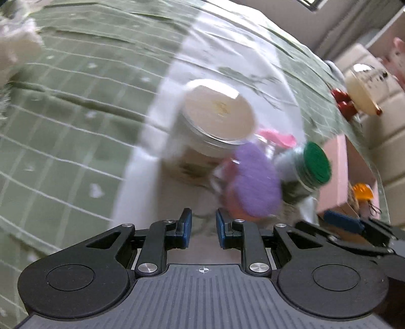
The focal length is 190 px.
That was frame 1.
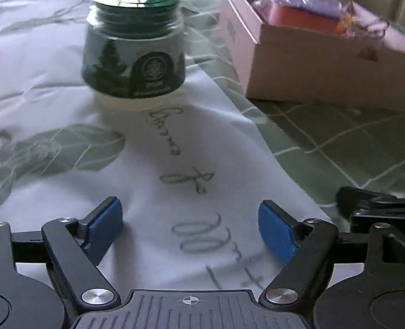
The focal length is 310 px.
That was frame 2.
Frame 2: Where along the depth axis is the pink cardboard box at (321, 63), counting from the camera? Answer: approximately 23.0 centimetres
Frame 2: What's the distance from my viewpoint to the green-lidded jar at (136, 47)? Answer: approximately 18.4 centimetres
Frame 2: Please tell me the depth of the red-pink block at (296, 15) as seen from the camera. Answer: approximately 23.0 centimetres
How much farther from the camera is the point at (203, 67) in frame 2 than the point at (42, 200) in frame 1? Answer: 12.2 centimetres
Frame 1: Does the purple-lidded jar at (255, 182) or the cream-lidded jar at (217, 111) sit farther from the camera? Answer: the purple-lidded jar
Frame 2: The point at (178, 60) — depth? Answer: approximately 21.1 centimetres
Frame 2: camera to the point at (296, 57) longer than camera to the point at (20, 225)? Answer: yes
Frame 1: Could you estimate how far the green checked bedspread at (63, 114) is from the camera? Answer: approximately 19.3 centimetres
